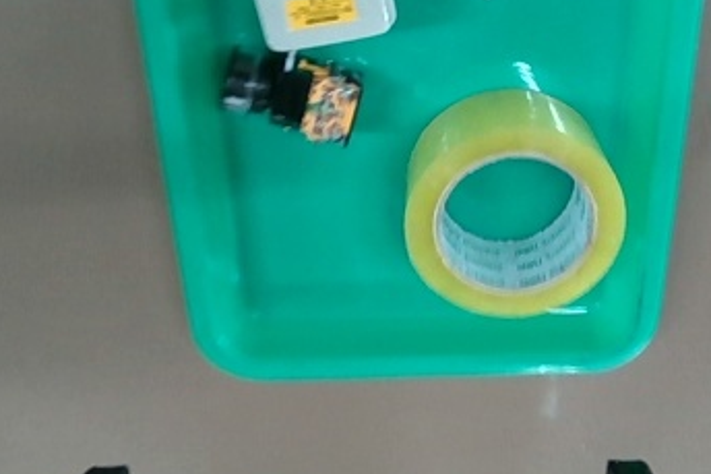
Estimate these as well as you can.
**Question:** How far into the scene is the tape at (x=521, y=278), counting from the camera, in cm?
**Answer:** roughly 42.7 cm

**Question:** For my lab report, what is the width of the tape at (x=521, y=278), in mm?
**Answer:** roughly 106 mm

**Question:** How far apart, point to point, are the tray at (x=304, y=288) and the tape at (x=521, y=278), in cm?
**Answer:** roughly 13.0 cm

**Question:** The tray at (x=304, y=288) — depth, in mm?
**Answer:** roughly 471 mm

